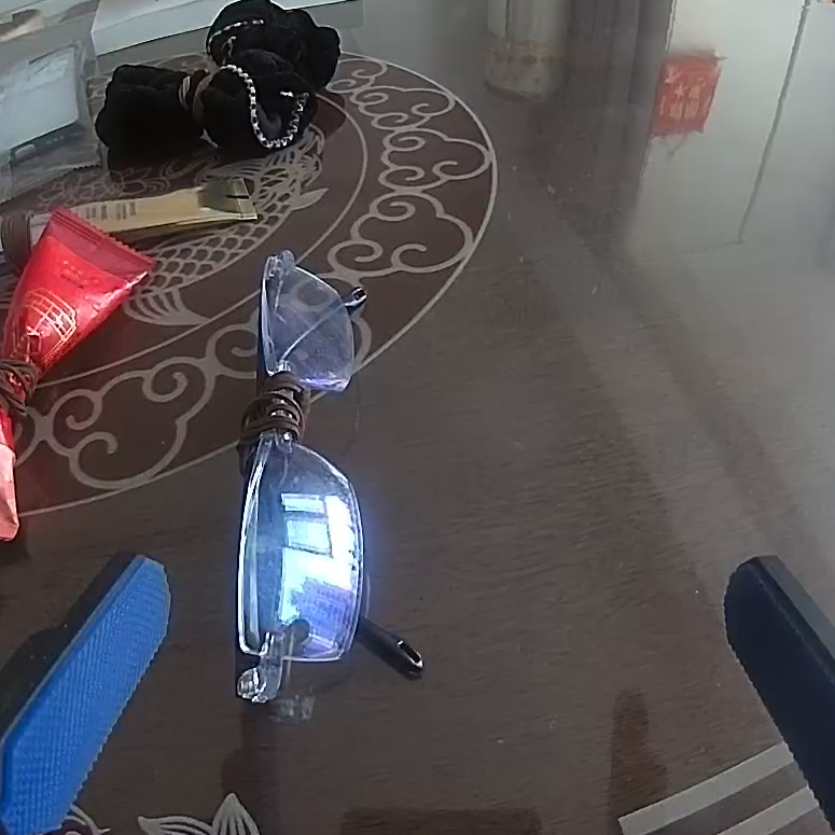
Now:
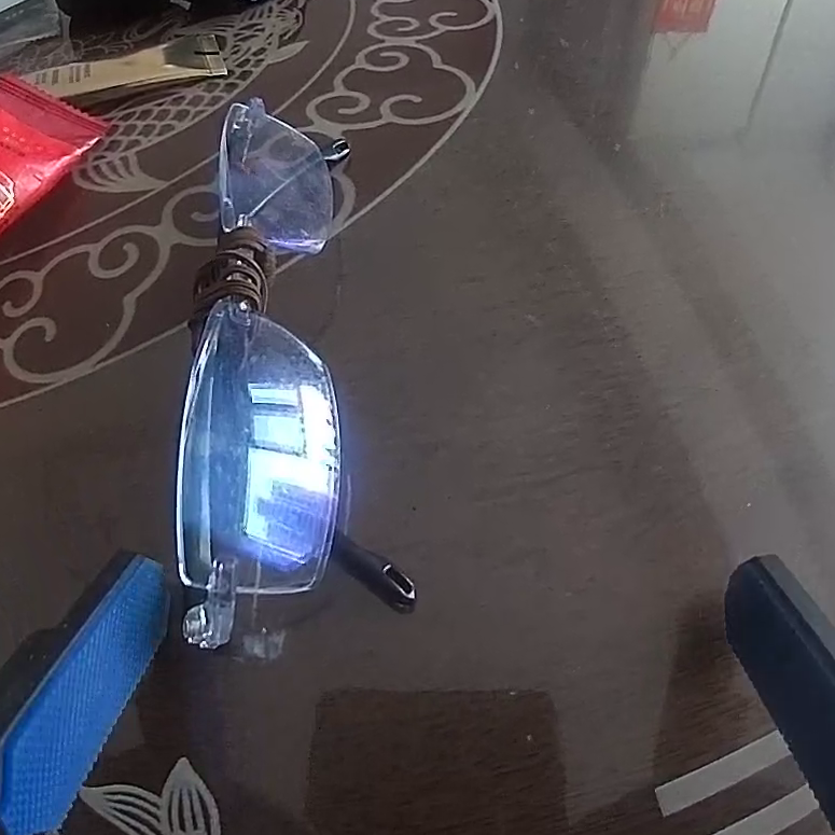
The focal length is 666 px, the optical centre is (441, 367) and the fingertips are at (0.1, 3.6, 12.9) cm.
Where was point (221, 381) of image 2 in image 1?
[264, 495]
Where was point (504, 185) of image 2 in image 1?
[497, 328]
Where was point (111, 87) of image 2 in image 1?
[154, 226]
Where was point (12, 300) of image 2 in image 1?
[74, 414]
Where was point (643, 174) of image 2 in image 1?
[639, 286]
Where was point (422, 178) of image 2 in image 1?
[428, 322]
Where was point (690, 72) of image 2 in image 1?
[683, 193]
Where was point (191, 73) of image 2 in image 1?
[224, 216]
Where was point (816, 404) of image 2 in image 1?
[810, 488]
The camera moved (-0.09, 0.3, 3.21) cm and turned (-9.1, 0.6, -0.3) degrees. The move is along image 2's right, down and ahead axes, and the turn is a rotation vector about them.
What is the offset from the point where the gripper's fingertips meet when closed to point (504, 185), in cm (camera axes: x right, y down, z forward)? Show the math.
In image 1: (497, 328)
Lens distortion: too large to triangulate
Depth by eye ≈ 16.9 cm
Right of the camera ≈ 1.6 cm
Down from the camera ≈ -4.8 cm
Offset = (right, down, depth) − fingertips = (1.6, -4.8, 16.9) − (0.1, 3.6, 12.9) = (1.5, -8.4, 4.0) cm
If I closed now, would that point be between the fingertips? no
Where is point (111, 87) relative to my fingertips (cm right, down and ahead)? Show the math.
In image 1: (154, 226)
Lens distortion: too large to triangulate
Depth by eye ≈ 18.7 cm
Right of the camera ≈ -11.0 cm
Down from the camera ≈ -9.3 cm
Offset = (right, down, depth) − fingertips = (-11.0, -9.3, 18.7) − (0.1, 3.6, 12.9) = (-11.1, -12.9, 5.8) cm
If I closed now, would that point be between the fingertips? no
